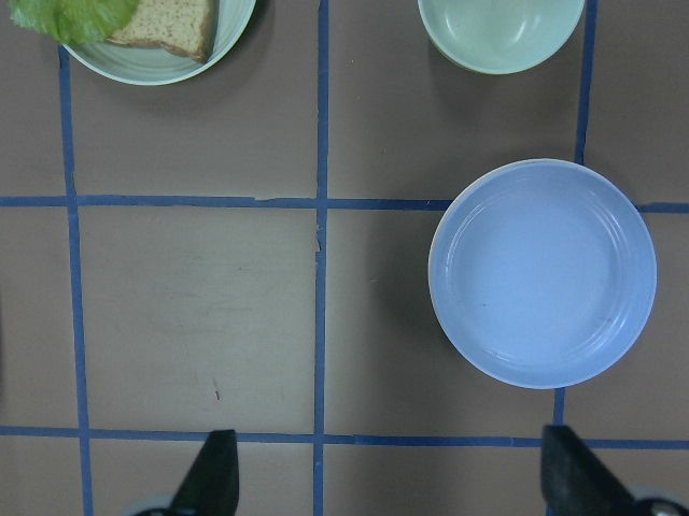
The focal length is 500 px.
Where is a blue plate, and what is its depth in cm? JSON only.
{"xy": [542, 260], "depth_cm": 47.9}
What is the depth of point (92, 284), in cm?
49.4
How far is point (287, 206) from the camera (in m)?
0.481
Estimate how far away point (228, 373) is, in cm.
50.3
